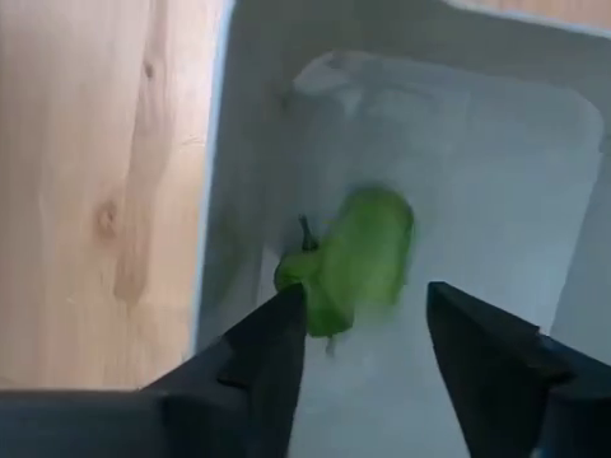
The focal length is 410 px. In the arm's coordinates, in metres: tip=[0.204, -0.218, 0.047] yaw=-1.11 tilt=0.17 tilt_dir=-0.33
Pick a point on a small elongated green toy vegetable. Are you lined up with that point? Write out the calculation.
Small elongated green toy vegetable: at (349, 272)
Going straight down, the gripper lands at: (341, 262)
Error right in the picture ≈ 0.003 m
Error up in the picture ≈ -0.004 m
Picture right, in the arm's axes = (cos(yaw), sin(yaw)) = (cos(-1.11), sin(-1.11)) = (0.445, -0.896)
Picture up, in the arm's axes = (-sin(yaw), cos(yaw)) = (0.896, 0.445)
Move = error right · picture right + error up · picture up = 0.003 · (0.445, -0.896) + (-0.004) · (0.896, 0.445) = (-0.002, -0.004) m
Goal = tip + move = (0.204, -0.218) + (-0.002, -0.004) = (0.202, -0.222) m
Length of the move = √((-0.002)² + (-0.004)²) = 0.004 m
Lined up (within 0.02 m)? 0.004 < 0.02, so yes
